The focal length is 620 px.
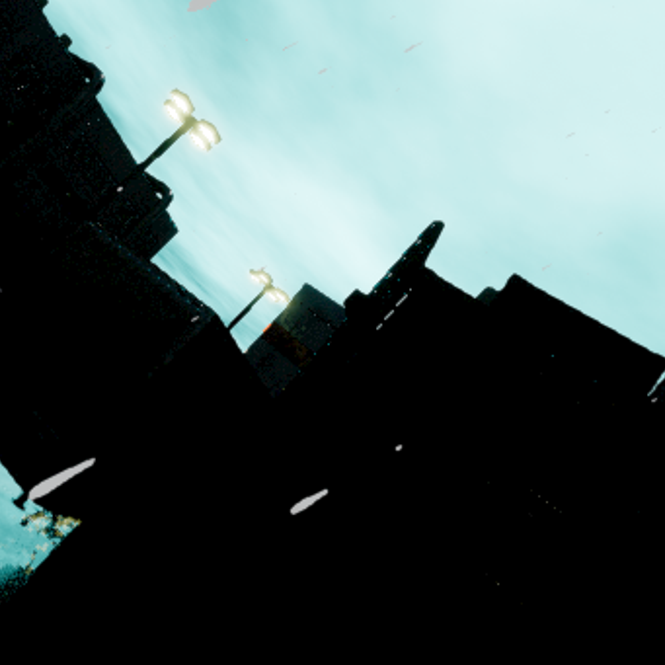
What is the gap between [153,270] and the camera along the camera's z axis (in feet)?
25.6

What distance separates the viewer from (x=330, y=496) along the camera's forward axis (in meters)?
7.94

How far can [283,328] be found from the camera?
28.8m

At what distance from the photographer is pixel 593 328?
980 cm

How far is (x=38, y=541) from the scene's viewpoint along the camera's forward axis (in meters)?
9.84

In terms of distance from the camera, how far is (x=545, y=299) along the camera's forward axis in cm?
1012

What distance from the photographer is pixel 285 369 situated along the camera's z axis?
2816 cm

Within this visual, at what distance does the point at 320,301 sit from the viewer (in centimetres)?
2910

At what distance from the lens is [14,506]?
10288mm
